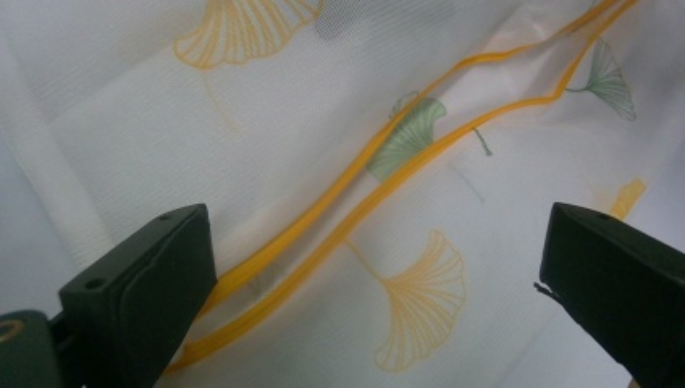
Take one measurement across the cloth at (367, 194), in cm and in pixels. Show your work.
True size ~ 26.7 cm
Endpoints: (39, 194), (640, 194)
Apparent size = 640 - 39 = 601 px
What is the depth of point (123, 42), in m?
0.13
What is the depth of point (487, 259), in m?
0.15
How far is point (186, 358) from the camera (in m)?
0.11
